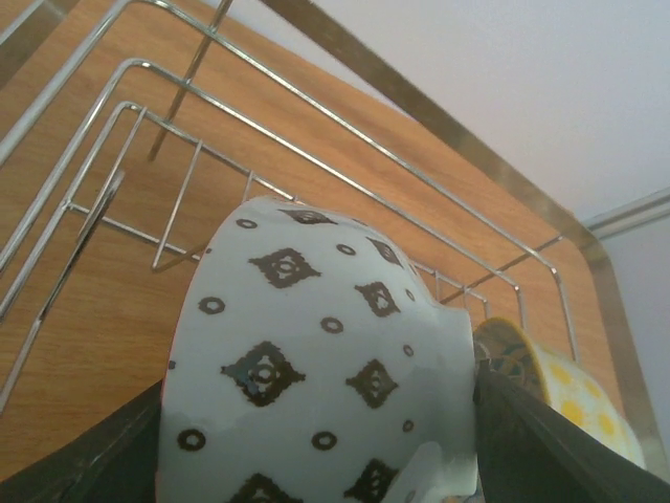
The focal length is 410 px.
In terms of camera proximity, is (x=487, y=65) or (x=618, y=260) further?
(x=618, y=260)

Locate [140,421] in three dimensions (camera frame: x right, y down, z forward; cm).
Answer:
(-3.2, 2.9, 6.7)

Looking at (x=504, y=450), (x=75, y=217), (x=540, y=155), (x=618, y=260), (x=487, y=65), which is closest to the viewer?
(x=504, y=450)

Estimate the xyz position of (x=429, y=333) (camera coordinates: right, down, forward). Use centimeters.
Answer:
(2.3, 2.0, 9.6)

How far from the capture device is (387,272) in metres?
0.103

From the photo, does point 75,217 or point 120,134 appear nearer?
point 75,217

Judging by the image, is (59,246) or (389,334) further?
(59,246)

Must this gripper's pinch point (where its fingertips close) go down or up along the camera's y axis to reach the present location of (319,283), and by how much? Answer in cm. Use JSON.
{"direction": "up", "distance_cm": 2.6}

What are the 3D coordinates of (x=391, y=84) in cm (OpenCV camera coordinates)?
(2.7, -7.6, 19.0)

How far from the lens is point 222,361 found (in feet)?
0.246

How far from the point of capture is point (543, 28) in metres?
0.324

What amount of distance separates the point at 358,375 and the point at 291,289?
0.072 feet

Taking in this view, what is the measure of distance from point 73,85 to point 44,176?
0.058 metres

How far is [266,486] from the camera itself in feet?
0.233

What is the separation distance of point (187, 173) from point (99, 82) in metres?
0.067

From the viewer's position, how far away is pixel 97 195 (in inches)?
7.77

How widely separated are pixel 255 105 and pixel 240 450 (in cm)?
25.6

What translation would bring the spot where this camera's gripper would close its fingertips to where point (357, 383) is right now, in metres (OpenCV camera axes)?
(0.004, -0.007, -0.015)

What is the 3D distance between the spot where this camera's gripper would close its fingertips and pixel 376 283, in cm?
2.7

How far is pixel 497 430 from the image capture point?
3.08 inches

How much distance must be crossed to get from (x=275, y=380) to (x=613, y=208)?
2.164 feet

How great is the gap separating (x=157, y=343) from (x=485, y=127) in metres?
0.379

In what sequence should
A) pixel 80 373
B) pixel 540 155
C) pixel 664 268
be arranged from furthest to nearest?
pixel 664 268 > pixel 540 155 > pixel 80 373

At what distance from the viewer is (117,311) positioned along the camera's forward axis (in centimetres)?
18.4

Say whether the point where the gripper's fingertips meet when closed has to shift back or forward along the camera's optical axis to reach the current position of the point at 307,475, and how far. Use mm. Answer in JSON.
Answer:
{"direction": "back", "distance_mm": 22}

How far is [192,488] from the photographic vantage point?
0.069m

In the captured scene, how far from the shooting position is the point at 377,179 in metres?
0.338
